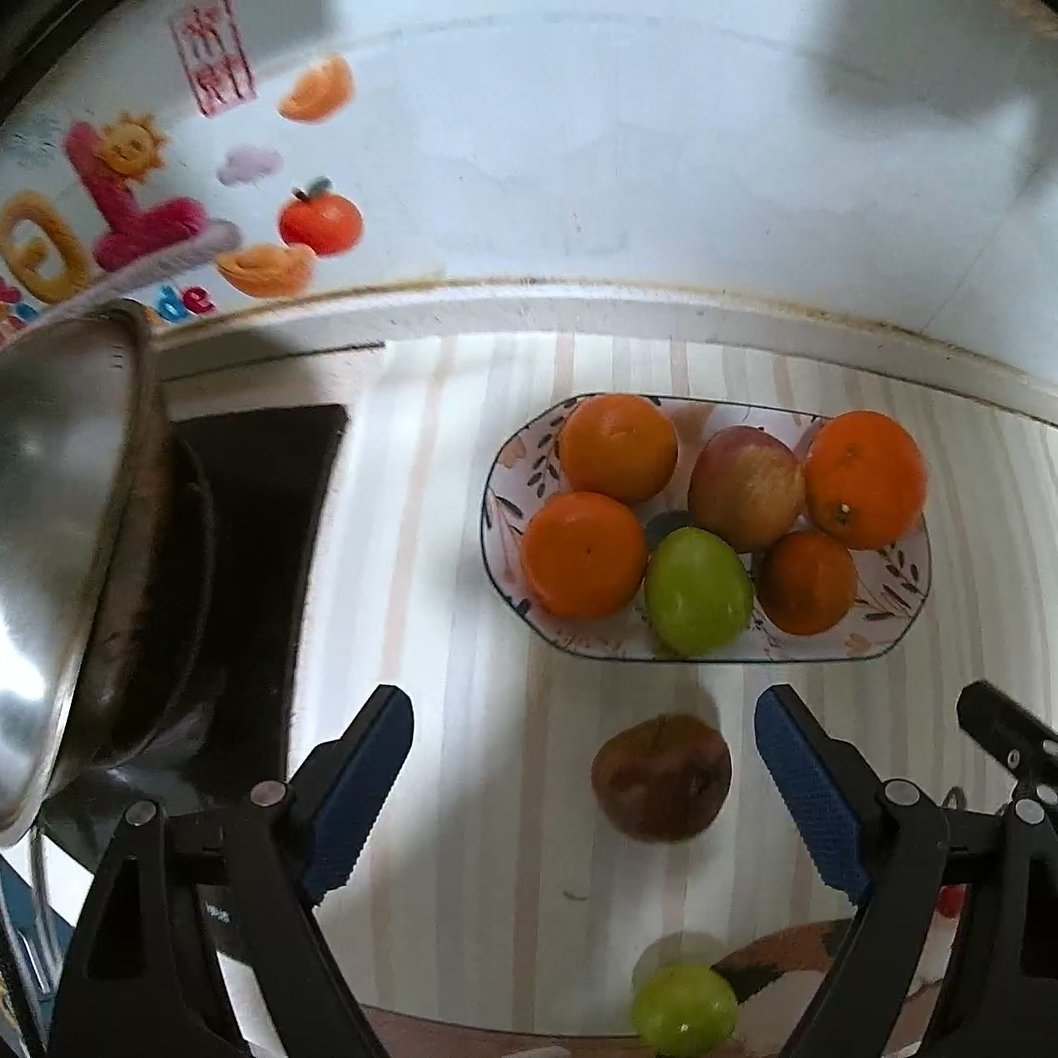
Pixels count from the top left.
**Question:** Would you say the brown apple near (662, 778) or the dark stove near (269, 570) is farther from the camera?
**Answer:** Out of the brown apple near (662, 778) and the dark stove near (269, 570), the one further from the camera is the dark stove.

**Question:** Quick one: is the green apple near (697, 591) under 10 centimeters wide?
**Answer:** Yep.

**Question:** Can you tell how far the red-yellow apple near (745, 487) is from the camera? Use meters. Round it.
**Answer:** The red-yellow apple near (745, 487) lies at roughly 0.23 meters from the camera.

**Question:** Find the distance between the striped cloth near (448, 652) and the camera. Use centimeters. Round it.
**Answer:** The camera is separated from the striped cloth near (448, 652) by 27 centimeters.

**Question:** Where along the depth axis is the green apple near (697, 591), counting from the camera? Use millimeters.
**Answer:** The estimated depth of the green apple near (697, 591) from the camera is 225 millimeters.

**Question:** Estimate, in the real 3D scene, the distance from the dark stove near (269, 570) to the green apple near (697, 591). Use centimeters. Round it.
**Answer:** Between the dark stove near (269, 570) and the green apple near (697, 591), the distance is 26 centimeters.

